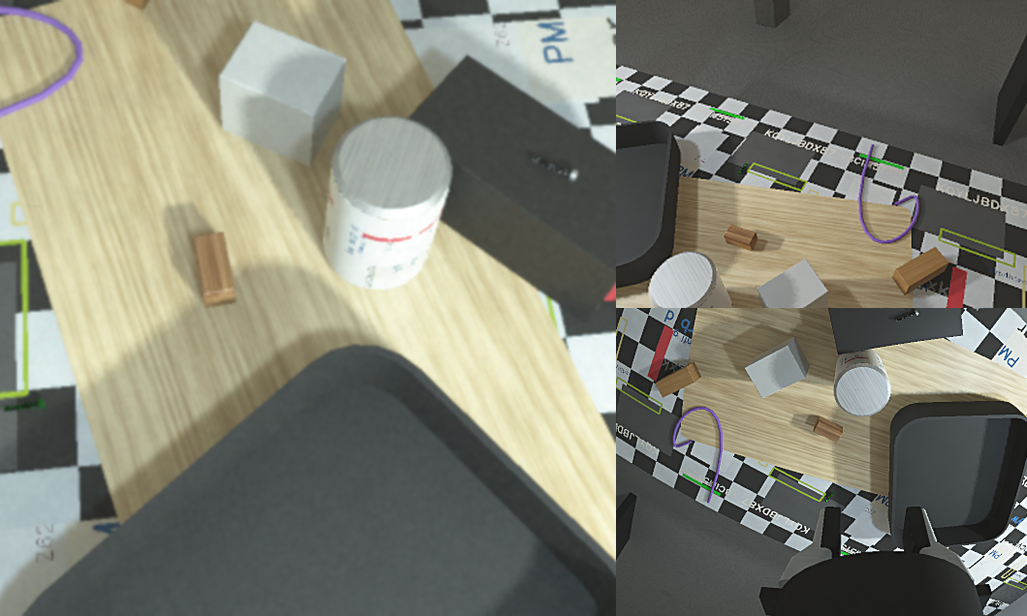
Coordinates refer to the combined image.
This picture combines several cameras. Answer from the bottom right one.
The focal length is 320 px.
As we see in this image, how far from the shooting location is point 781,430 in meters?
0.56

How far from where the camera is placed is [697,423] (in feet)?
1.85

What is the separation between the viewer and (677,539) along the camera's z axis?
1768mm

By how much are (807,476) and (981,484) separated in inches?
13.72

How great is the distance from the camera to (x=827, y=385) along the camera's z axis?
509 millimetres

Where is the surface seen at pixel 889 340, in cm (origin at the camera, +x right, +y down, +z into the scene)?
(8.7, -15.8, 38.9)

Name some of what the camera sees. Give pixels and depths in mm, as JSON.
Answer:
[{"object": "can", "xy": [861, 382], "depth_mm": 391}, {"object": "bolt", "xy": [909, 315], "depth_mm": 363}, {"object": "bin", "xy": [958, 468], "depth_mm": 575}, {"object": "block", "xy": [827, 429], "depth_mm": 527}]

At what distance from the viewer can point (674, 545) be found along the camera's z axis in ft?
5.91

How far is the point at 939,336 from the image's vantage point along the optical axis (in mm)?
379

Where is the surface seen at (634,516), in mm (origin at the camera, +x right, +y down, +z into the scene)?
(-1127, 340, 1703)

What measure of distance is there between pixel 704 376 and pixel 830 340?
0.22 meters

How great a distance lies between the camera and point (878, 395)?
15.69 inches

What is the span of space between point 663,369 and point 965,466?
588mm

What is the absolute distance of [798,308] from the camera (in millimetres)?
445
